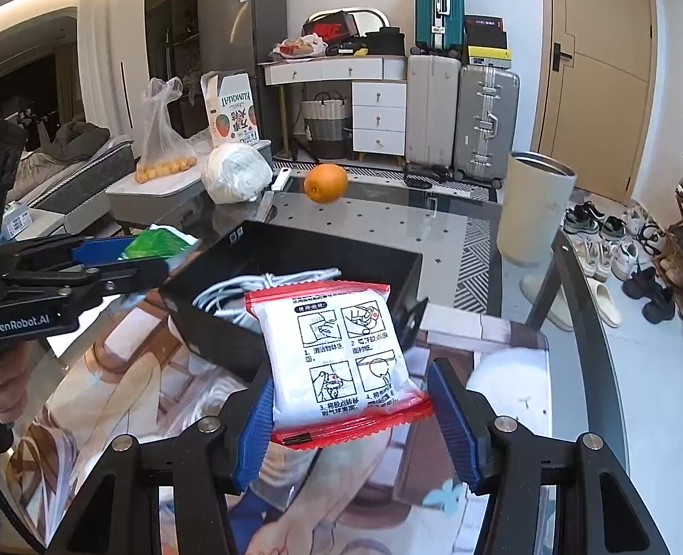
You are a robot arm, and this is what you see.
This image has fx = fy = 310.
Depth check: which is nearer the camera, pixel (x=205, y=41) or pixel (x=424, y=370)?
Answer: pixel (x=424, y=370)
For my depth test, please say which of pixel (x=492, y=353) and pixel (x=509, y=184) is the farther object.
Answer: pixel (x=509, y=184)
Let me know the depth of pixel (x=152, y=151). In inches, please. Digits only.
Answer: 38.0
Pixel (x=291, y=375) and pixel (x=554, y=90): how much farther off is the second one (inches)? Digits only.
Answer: 54.7
